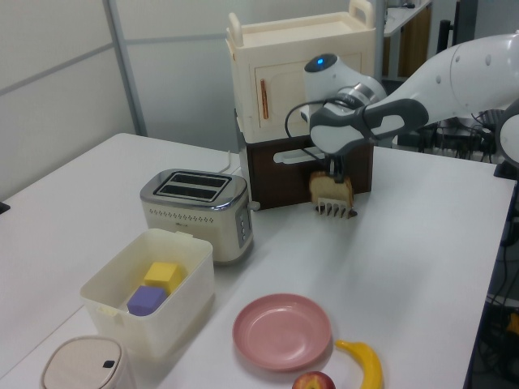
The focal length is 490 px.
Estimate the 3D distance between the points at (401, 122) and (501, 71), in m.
0.17
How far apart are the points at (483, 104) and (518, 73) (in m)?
0.07
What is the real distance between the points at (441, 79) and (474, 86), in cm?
5.7
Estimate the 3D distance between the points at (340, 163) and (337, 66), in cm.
27.2
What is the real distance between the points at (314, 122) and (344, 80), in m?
0.11
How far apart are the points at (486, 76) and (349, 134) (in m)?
0.26
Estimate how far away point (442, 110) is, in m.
0.79
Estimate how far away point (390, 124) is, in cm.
83.4
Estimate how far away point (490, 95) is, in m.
0.71
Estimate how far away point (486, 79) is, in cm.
70.3
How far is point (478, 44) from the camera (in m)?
0.72
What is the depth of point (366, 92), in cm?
95.6
